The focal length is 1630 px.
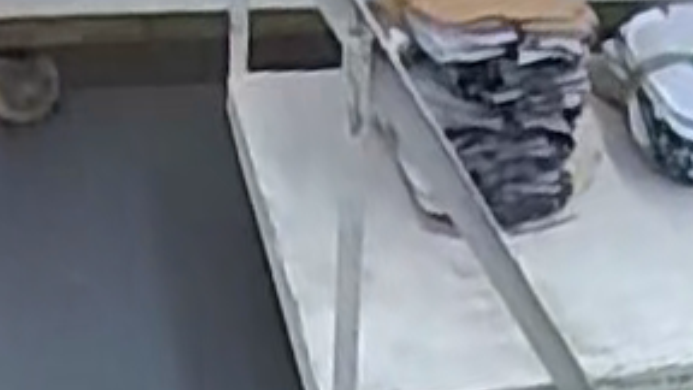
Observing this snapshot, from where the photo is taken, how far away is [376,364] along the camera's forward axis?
1.511 m

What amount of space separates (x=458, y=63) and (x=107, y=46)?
0.609 meters

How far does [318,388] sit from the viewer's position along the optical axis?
140.0cm

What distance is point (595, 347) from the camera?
4.777 feet

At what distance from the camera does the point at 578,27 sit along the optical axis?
148.2cm

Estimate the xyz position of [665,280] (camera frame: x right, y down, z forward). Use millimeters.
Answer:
(304, 81, 1537)

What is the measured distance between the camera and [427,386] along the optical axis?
1.419m

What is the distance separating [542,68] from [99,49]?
677 millimetres

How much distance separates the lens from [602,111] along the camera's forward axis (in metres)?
1.705

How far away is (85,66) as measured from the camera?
2.039 metres

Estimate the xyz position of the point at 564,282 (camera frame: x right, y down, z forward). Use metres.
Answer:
(0.207, 0.083, 1.541)

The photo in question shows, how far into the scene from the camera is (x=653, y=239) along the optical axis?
160.2cm

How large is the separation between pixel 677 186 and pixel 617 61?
0.643 ft

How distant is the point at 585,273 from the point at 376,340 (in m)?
0.213

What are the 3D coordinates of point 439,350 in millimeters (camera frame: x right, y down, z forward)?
(85, 142, 1492)

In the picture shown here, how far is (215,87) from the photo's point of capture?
194.2 cm
